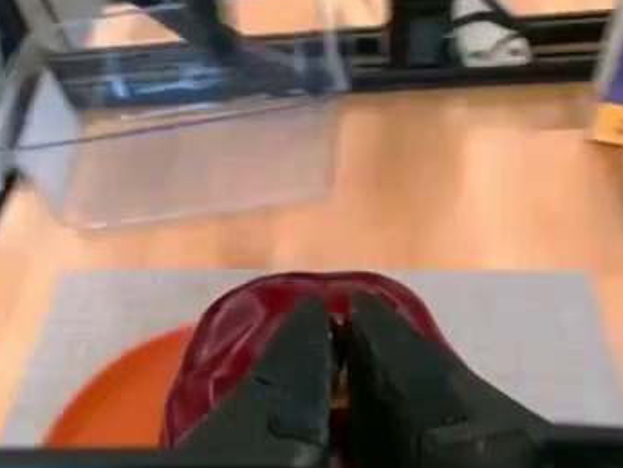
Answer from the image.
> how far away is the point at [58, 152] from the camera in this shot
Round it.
39 cm
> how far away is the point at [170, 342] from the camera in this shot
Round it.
35 cm
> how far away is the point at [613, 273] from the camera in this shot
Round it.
38 cm
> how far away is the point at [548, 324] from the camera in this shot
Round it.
36 cm
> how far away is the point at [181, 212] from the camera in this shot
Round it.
45 cm
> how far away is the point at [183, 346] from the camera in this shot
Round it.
35 cm
